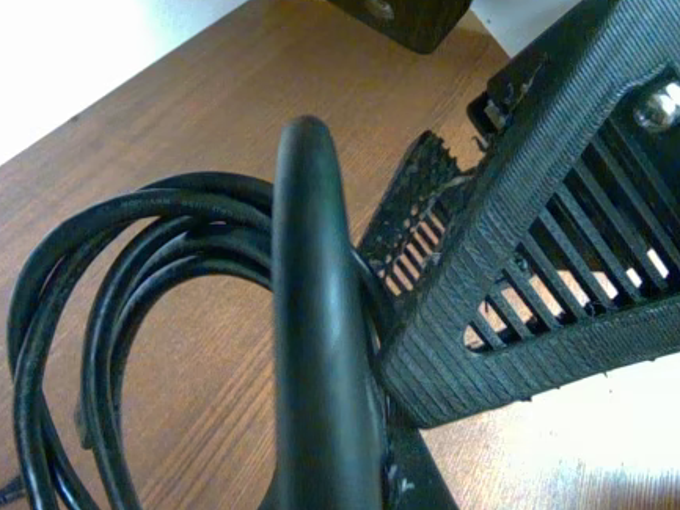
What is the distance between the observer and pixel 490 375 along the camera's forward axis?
3.34 inches

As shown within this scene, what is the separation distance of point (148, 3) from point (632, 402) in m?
0.739

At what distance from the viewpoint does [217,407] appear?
388mm

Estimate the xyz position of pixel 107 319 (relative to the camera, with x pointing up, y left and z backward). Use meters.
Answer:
(-0.015, 0.055, -0.125)

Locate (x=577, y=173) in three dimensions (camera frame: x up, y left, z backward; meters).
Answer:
(0.014, -0.041, -0.085)

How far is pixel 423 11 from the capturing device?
0.146m

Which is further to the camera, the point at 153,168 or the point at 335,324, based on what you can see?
the point at 153,168

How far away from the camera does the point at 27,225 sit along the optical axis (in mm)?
533

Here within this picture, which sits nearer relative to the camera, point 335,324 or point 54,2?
point 335,324

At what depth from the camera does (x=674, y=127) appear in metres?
0.079

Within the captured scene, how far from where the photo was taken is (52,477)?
0.132 meters

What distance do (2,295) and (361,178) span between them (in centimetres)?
35.3

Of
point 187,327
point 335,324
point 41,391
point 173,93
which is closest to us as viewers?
point 335,324

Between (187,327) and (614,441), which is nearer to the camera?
(614,441)

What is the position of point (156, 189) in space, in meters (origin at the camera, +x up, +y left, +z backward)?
(0.014, 0.039, -0.114)

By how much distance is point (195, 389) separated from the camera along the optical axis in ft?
1.310

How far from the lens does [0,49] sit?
563 mm

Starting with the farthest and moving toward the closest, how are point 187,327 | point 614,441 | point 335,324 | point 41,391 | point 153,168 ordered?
point 153,168, point 187,327, point 614,441, point 41,391, point 335,324

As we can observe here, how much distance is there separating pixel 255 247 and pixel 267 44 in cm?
73.7

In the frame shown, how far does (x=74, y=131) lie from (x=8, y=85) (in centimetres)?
7.9

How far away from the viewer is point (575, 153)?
8.0 cm

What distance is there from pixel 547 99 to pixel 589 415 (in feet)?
1.163

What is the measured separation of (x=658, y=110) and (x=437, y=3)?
8.3cm
